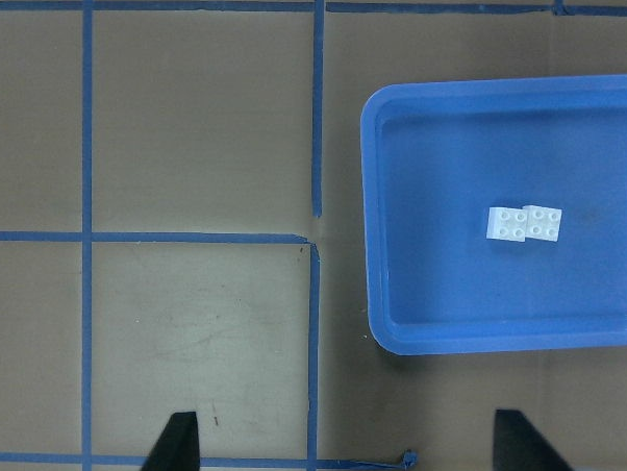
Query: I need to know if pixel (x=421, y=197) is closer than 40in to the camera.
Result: Yes
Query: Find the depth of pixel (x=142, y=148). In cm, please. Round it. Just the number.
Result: 50
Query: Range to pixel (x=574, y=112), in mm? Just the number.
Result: 496
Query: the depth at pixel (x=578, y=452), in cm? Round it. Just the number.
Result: 51
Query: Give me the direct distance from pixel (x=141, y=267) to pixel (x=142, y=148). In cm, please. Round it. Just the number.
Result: 12
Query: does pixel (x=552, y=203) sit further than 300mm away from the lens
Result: Yes
